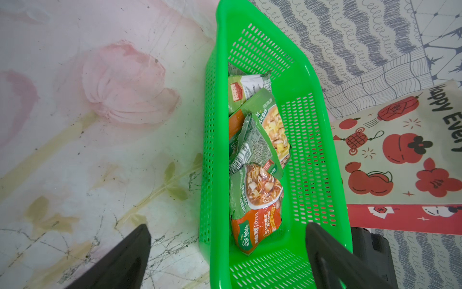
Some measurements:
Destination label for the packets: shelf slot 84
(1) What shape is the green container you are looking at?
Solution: It is a long rectangle with rounded corners.
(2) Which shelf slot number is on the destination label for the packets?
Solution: The label says shelf slot 84.
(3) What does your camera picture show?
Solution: It shows a green plastic basket with colourful snack-like packets inside, sitting on a floral surface.
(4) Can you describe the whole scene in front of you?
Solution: A long green basket with slotted sides stands on a pale surface patterned with flowers, and it holds a few shiny printed packets. To the right there is a cream and red item printed with fruit and vegetable drawings, next to striped grey fabric. Two dark, blurry gripper fingers show at the bottom edge.
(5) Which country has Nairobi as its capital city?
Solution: Kenya
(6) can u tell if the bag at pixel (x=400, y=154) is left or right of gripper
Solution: right
